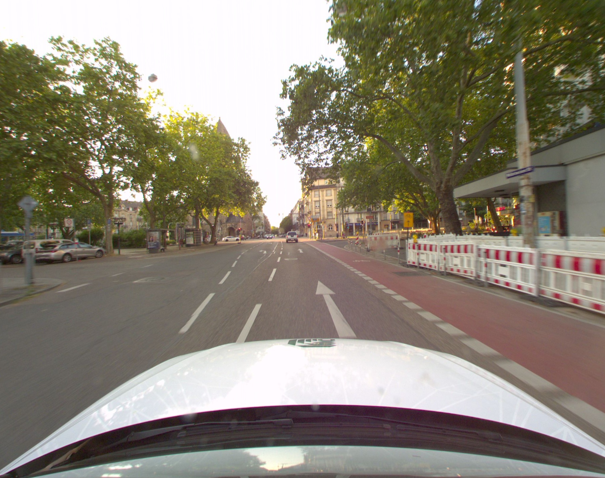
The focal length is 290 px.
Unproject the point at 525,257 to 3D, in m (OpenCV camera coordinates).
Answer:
(4.90, 0.39, 6.27)

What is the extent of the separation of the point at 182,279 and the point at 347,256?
9875mm

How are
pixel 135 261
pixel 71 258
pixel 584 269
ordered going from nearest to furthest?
pixel 584 269
pixel 135 261
pixel 71 258

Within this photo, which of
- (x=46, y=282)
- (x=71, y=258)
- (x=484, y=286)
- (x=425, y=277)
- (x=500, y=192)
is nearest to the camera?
(x=484, y=286)

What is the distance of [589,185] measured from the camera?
9422mm

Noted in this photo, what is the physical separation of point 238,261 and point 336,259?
5186 mm

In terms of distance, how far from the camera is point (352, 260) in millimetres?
14899

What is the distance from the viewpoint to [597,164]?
9063 mm

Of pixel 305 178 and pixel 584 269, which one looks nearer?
pixel 584 269

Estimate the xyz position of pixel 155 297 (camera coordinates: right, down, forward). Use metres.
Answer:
(-3.59, 1.42, 7.21)

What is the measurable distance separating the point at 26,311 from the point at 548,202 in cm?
1666

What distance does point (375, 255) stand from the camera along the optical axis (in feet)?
57.3

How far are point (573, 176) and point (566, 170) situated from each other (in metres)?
0.39

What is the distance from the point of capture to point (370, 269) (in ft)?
36.5

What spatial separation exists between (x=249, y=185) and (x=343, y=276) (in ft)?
130

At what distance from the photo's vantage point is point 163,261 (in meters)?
18.1

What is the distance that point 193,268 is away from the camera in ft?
43.0

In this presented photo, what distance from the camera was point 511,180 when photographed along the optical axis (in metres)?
10.4

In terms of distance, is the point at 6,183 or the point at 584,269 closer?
the point at 584,269

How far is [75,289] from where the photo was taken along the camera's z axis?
29.0 ft

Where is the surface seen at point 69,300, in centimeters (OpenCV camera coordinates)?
(-579, 149, 736)

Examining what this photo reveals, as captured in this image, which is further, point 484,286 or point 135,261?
point 135,261

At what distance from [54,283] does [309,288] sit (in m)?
9.10
